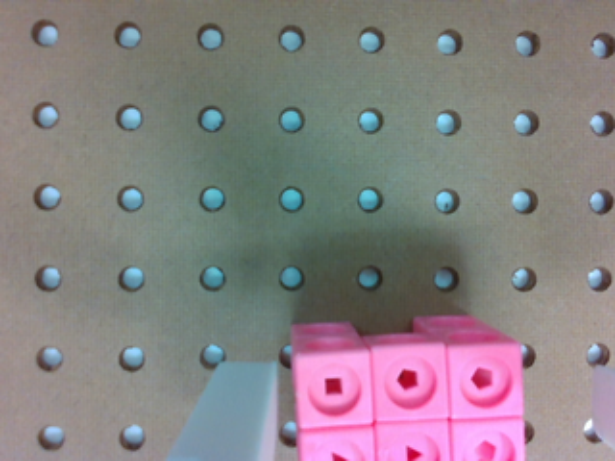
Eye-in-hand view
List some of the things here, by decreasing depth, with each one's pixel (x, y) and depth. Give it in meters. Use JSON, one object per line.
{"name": "pink plastic block", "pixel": [433, 323], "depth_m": 0.182}
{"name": "pink plastic block", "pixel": [410, 381], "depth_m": 0.159}
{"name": "pink plastic block", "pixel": [485, 379], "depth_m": 0.158}
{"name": "pink plastic block", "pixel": [489, 438], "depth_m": 0.156}
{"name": "pink plastic block", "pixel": [418, 440], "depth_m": 0.155}
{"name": "pink plastic block", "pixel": [331, 373], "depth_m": 0.153}

